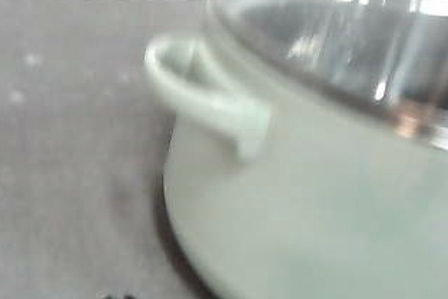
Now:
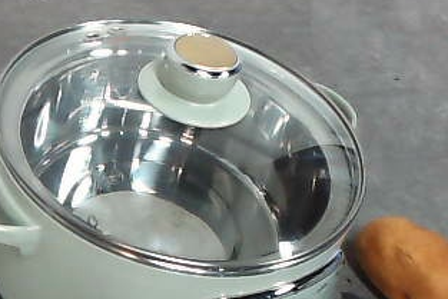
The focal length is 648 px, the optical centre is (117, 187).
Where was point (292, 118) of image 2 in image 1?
out of view
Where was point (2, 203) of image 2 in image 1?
[216, 95]
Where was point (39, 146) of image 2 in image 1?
hidden
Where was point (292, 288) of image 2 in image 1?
out of view
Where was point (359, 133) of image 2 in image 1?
out of view
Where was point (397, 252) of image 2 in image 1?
out of view
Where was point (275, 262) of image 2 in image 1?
out of view
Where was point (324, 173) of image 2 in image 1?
out of view
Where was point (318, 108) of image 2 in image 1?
out of view
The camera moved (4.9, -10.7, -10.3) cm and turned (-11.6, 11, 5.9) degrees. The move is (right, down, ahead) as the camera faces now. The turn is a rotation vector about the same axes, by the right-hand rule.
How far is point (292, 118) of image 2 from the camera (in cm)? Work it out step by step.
Same point in image 1: out of view, so can't triangulate
Depth: about 47.7 cm
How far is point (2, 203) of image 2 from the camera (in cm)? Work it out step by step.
Same point in image 1: (216, 95)
Lens distortion: small
With the camera's turn undone = (216, 95) rotated by (11.6, -11, -5.9) degrees = (75, -47)
Disparity in y = -47 - 203 = -250 px
Pixels from centre = -47 - 187 = -234 px
Depth = (focal length * move down - pixels from centre * move ahead) / disparity = (648 * (-10.7) - (-234) * (-10.3)) / (-250) = (-6933.6 - 2410.2) / (-250) = -9343.8 / (-250) = 37.4 cm
